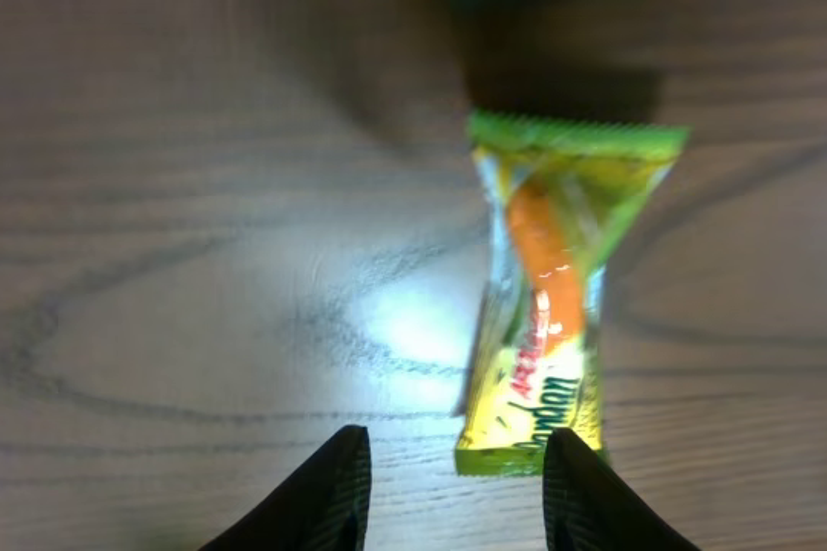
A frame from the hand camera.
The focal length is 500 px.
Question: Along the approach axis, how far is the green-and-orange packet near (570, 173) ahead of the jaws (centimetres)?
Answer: 6.0 centimetres

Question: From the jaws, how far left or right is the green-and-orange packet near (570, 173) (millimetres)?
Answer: Right by 31 millimetres

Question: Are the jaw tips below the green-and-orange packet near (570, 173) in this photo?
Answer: Yes

